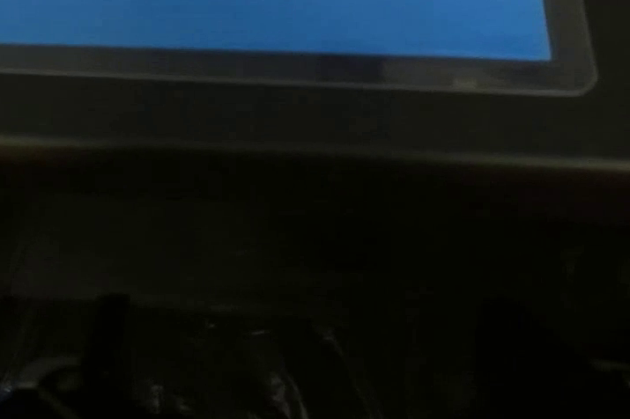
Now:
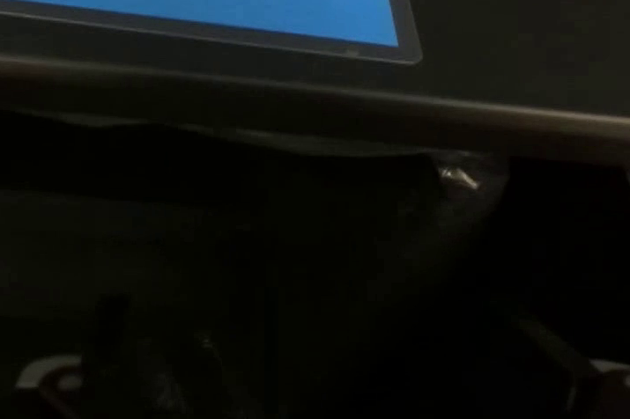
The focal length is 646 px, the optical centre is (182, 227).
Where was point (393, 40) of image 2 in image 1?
[543, 52]
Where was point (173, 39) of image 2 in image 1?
[170, 85]
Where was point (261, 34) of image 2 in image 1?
[311, 63]
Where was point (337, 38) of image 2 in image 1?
[440, 56]
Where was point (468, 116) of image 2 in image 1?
out of view
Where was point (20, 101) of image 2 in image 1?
out of view
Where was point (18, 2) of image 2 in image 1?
out of view
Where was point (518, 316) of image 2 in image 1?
on the gripper
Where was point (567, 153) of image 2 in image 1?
out of view
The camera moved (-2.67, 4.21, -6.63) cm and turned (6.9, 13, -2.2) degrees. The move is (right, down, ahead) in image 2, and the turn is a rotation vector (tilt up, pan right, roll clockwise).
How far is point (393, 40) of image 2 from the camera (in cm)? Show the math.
In image 1: (543, 52)
Lens distortion: small
Corrected for the turn = (543, 52) rotated by (-6.9, -13, 2.2) degrees = (368, 155)
Disparity in y = 155 - 40 = 115 px
Pixels from centre = 155 - 227 = -72 px
Depth = (focal length × move down - pixels from centre × move ahead) / disparity = (646 × 4.21 - (-72) × (-6.63)) / 115 = (2719.66 - 477.36) / 115 = 2242.3 / 115 = 19.5 cm
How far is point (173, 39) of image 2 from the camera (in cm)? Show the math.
In image 1: (170, 85)
Lens distortion: small
Corrected for the turn = (170, 85) rotated by (-6.9, -13, 2.2) degrees = (26, 159)
Disparity in x = 26 - 173 = -147 px
Pixels from centre = 26 - 182 = -156 px
Depth = (focal length × move right - pixels from centre × move ahead) / disparity = (646 × (-2.67) - (-156) × (-6.63)) / (-147) = (-1724.82 - 1034.28) / (-147) = -2759.1 / (-147) = 18.8 cm
